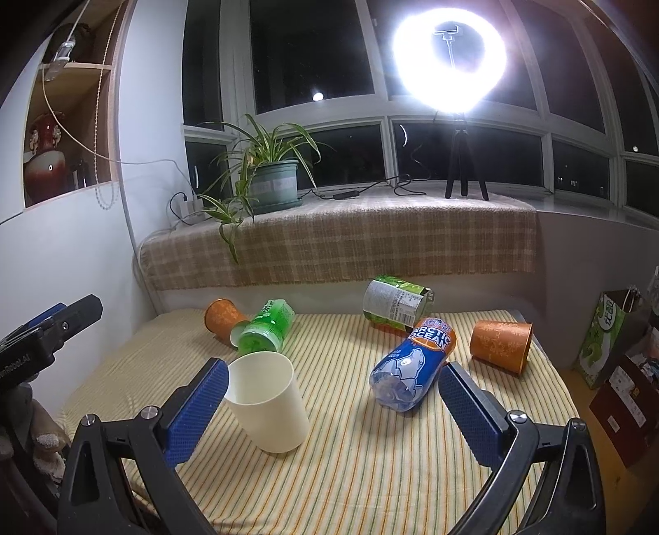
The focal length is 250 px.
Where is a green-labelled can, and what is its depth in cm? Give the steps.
Pixel: (396, 303)
Opposite edges: (391, 327), (402, 280)
Size in pixels = √((402 - 391)² + (327 - 280)²) = 48 px
Physical size ≈ 7.6 cm
Distance = focal length × physical size / size in pixels = 250 × 7.6 / 48 = 39.6 cm
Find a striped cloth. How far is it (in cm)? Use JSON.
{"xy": [371, 465], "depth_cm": 20.4}
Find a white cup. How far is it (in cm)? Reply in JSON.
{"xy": [268, 401], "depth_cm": 19.0}
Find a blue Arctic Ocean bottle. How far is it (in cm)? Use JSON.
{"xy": [412, 366], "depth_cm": 24.9}
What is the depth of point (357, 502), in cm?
16.8
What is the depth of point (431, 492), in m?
0.16
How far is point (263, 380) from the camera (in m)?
0.26
